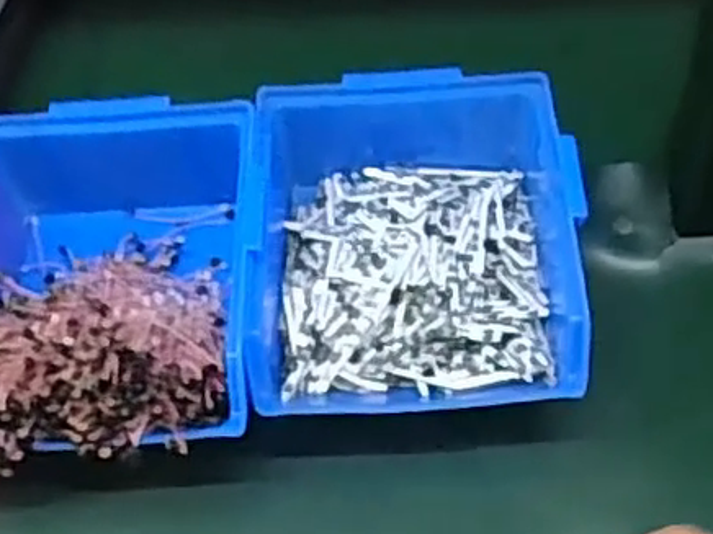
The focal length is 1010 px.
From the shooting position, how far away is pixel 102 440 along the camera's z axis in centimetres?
35.8

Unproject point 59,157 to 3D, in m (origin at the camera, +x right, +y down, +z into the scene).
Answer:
(-0.131, -0.049, 0.457)

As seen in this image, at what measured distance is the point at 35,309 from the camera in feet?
1.288

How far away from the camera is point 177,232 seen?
0.454 meters

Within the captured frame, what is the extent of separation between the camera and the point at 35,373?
37.6cm

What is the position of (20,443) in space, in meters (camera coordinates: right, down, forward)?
(-0.117, 0.061, 0.361)

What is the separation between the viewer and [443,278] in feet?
1.353

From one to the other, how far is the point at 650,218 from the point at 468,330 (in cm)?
10.9

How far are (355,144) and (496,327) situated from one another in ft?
0.363

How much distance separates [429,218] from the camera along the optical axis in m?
0.433

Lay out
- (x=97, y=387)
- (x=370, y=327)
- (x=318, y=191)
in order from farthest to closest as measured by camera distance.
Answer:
(x=318, y=191) > (x=370, y=327) > (x=97, y=387)

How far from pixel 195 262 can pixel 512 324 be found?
143 millimetres

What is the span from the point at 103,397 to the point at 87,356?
0.018m

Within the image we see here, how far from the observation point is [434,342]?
0.401 meters

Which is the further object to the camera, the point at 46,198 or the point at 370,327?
the point at 46,198

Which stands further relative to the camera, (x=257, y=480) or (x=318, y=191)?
(x=318, y=191)

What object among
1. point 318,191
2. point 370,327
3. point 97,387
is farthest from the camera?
point 318,191

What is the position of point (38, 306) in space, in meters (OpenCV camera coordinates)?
(-0.121, 0.015, 0.393)

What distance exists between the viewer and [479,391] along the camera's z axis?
15.09 inches

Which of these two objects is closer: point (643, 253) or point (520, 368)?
point (520, 368)

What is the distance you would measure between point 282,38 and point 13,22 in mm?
144

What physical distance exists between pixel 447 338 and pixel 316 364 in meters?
0.052

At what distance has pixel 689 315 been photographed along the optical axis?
42.0 cm
